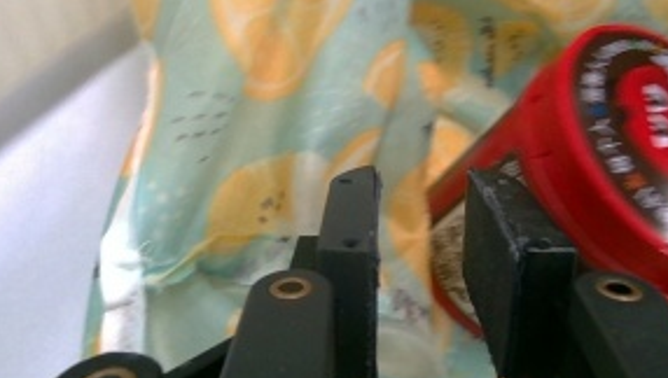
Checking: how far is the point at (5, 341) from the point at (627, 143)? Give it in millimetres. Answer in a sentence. distance from the point at (5, 341) to the point at (627, 143) is roughly 141 mm
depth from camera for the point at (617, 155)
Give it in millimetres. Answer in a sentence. The distance between the camera and the point at (617, 155) comes out to 96 mm.
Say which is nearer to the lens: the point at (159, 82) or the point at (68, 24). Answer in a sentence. The point at (159, 82) and the point at (68, 24) differ in depth, and the closer of them is the point at (159, 82).
